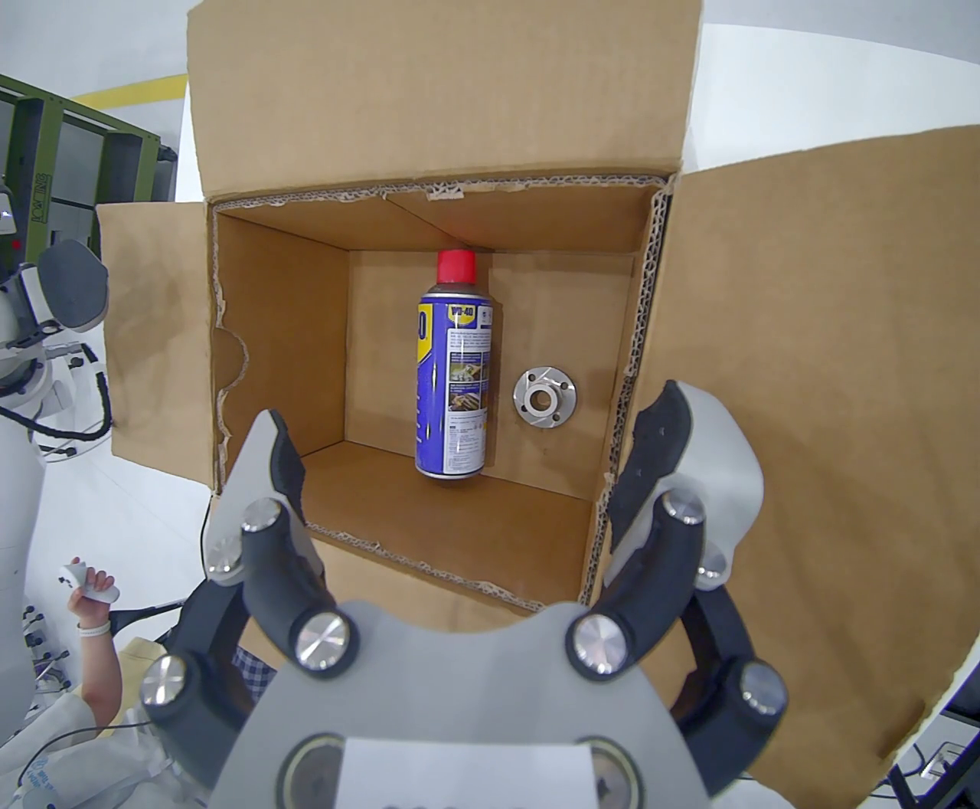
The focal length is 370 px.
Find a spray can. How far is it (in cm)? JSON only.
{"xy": [455, 381], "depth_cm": 30.4}
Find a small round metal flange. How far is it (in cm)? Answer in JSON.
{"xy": [544, 398], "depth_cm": 33.5}
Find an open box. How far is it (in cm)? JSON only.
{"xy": [277, 370], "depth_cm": 33.4}
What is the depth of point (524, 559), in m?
0.245
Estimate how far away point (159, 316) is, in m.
0.283
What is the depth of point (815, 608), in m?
0.109
